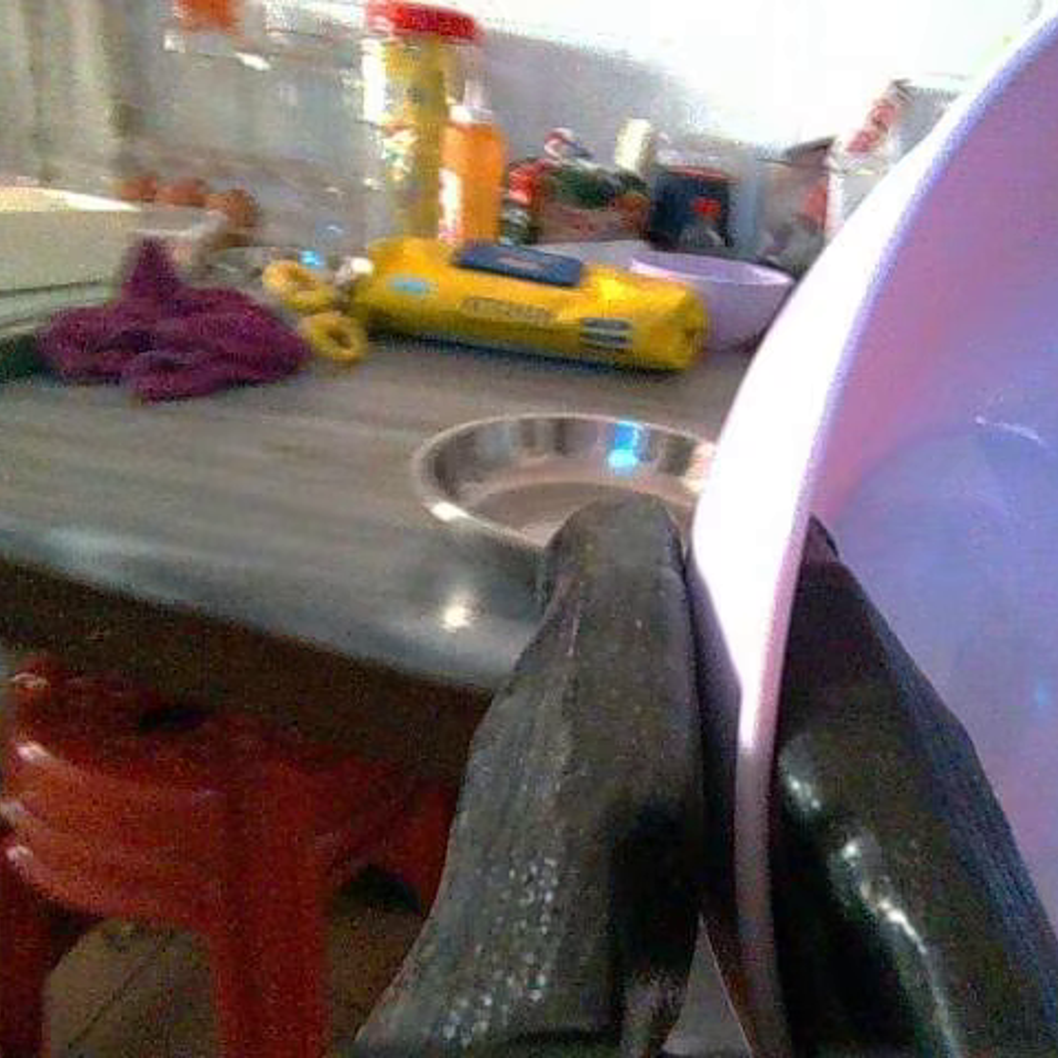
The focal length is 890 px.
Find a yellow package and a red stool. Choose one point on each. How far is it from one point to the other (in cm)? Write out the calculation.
Yellow package: pixel (574, 309), depth: about 59.9 cm
Red stool: pixel (210, 825), depth: about 57.2 cm
Offset in the image plane: about 41.2 cm
Depth offset = 59.9 - 57.2 = 2.7 cm
Total distance = sqrt(offset in the image plane^2 + depth offset^2) = sqrt(41.2^2 + 2.7^2) = 41.3 cm
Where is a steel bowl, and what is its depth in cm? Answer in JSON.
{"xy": [505, 479], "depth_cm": 38.4}
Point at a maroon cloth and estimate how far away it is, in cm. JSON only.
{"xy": [170, 340], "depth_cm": 48.0}
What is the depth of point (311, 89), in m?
0.897
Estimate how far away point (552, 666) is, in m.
0.064
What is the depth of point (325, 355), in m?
0.549
